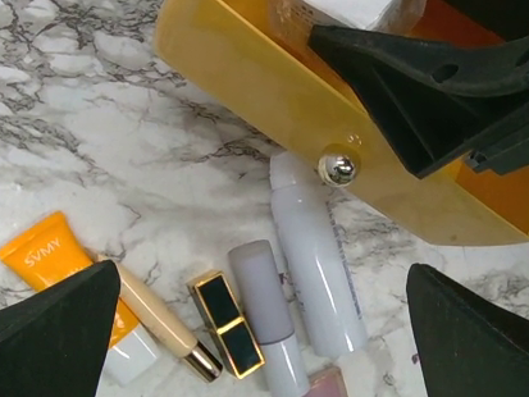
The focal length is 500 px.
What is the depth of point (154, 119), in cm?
36.1
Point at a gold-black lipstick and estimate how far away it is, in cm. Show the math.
Pixel: (226, 322)
Opposite edges: (204, 276), (250, 372)
Apparent size = √((250 - 204)² + (372 - 276)²) = 106 px
Physical size ≈ 7.6 cm
Distance = focal length · physical size / apparent size = 500 · 7.6 / 106 = 35.8 cm
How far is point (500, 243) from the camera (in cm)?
28.7
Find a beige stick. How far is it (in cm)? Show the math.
Pixel: (164, 329)
Opposite edges: (151, 334), (174, 314)
Apparent size = √((174 - 151)² + (334 - 314)²) = 30 px
Physical size ≈ 2.0 cm
Distance = focal length · physical size / apparent size = 500 · 2.0 / 30 = 33.3 cm
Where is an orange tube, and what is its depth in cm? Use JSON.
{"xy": [53, 261], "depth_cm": 31.2}
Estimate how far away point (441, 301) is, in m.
0.119
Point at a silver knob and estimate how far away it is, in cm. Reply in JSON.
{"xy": [337, 168], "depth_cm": 25.9}
